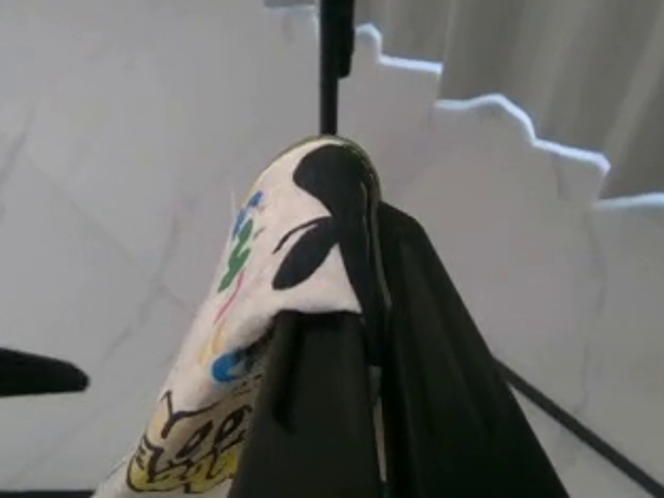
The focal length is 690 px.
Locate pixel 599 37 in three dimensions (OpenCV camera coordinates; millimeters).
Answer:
(479, -383, 1234)

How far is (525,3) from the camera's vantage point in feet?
4.314

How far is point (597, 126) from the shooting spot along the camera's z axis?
136.1 centimetres

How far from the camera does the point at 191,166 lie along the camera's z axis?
1.393 metres

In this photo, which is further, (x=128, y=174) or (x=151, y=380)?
(x=128, y=174)

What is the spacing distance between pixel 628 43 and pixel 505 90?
0.989 feet

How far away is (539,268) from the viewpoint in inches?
49.72

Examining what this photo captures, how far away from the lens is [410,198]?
53.41 inches

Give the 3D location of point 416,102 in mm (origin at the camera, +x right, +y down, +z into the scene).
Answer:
(186, -329, 1527)

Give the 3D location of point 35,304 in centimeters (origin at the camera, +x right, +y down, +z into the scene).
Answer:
(-52.1, 9.6, 116.2)

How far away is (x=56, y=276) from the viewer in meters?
1.200

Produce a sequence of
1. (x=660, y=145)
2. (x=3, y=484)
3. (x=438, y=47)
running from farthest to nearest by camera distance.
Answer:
(x=438, y=47) > (x=660, y=145) > (x=3, y=484)

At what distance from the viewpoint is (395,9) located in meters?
1.523

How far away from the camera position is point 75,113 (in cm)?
148.7

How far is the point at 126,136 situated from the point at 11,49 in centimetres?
46.1

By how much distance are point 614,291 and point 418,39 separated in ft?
2.324

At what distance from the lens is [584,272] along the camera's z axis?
1.258 metres

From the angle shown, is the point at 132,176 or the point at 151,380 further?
the point at 132,176

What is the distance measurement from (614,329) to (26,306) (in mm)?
1016

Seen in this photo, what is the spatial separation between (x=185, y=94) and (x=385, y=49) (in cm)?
48.2

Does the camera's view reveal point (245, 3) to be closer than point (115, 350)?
No

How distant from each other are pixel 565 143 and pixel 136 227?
0.885 m

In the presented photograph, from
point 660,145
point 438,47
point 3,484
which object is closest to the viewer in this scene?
point 3,484
